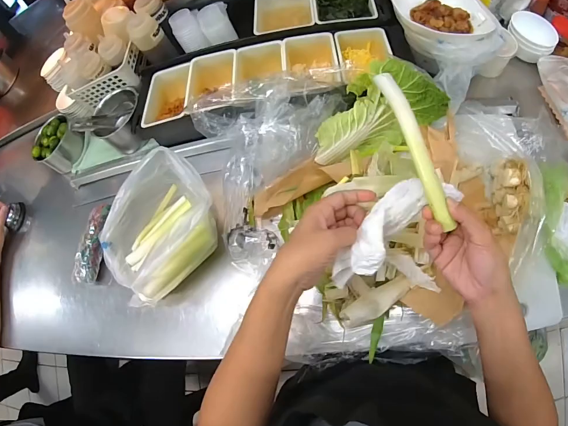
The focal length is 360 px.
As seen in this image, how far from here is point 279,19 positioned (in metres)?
0.66

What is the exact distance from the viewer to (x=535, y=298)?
0.42m

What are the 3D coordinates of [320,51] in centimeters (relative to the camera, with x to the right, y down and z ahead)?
(6.0, -30.7, 62.5)

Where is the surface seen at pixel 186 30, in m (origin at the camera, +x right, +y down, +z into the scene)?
(-0.192, -0.346, 0.595)

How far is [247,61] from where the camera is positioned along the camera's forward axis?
2.087ft

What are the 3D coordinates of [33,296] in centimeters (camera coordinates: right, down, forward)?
(-58.5, 17.0, 65.8)

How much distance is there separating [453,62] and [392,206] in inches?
11.70

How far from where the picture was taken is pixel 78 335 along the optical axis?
589mm

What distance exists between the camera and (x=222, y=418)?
0.33 metres

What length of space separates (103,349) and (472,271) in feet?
2.00

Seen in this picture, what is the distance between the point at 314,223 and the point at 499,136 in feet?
1.13

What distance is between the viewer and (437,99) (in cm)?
49.8

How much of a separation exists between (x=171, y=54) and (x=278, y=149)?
332 millimetres

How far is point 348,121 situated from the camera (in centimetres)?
52.3

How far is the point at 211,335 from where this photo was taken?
52.0 cm

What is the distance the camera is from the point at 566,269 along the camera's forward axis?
39.8cm
